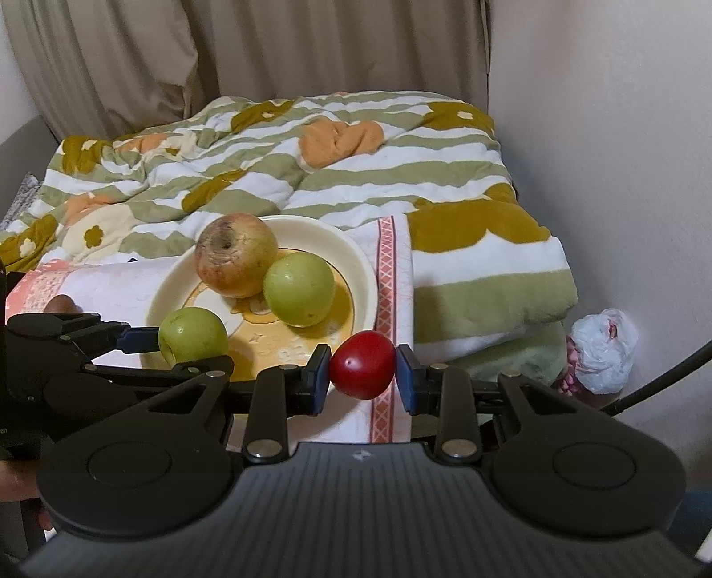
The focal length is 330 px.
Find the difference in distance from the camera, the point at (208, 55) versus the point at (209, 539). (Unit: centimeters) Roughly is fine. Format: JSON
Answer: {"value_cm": 99}
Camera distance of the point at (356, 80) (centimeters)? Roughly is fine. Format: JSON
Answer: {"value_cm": 118}
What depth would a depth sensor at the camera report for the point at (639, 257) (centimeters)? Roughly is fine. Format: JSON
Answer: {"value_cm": 42}
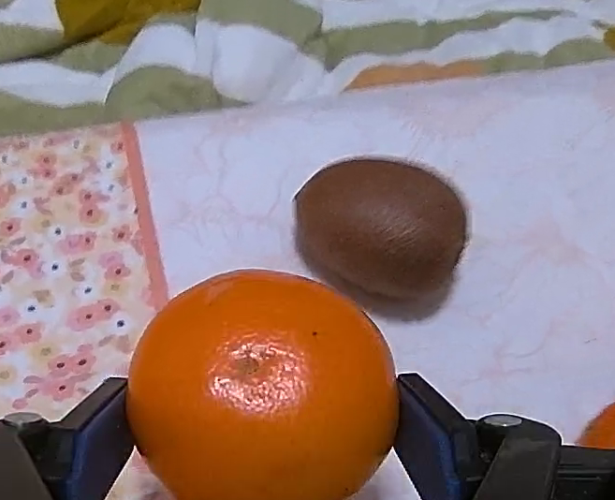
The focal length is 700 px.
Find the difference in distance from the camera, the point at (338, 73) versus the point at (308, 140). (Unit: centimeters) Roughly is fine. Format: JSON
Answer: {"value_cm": 33}
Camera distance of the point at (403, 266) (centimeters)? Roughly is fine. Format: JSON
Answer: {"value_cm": 23}
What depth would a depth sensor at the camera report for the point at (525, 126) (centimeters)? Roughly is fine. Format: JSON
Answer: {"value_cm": 33}
